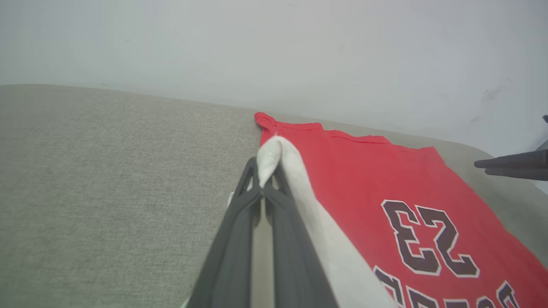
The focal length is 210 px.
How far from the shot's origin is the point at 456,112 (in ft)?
2.179

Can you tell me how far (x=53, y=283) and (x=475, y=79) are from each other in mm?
921

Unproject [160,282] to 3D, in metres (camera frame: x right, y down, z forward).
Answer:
(-0.076, 0.093, 0.139)

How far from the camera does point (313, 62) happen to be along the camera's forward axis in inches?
20.31

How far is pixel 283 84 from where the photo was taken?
540 mm

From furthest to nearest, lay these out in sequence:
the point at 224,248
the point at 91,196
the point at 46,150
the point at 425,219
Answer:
1. the point at 425,219
2. the point at 46,150
3. the point at 91,196
4. the point at 224,248

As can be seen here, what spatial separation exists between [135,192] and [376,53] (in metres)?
0.574

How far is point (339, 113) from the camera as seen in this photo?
61.2cm

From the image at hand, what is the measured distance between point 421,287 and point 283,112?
47.7 cm

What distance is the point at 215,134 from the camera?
289 mm

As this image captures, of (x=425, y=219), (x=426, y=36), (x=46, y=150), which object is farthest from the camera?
(x=426, y=36)

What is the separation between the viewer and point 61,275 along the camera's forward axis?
128 millimetres

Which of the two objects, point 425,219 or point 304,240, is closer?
point 304,240

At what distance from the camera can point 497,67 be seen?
580 millimetres

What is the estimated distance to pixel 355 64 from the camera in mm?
531

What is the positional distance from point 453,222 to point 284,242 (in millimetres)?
293

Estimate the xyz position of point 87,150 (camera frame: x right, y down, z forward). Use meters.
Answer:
(-0.195, 0.005, 0.216)

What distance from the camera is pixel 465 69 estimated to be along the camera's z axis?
57.3cm

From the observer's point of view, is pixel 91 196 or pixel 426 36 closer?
pixel 91 196

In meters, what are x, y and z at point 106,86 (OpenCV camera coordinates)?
(-0.400, -0.143, 0.498)

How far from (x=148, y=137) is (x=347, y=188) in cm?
24.9

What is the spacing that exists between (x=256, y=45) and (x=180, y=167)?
1.189ft

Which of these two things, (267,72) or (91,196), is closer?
(91,196)
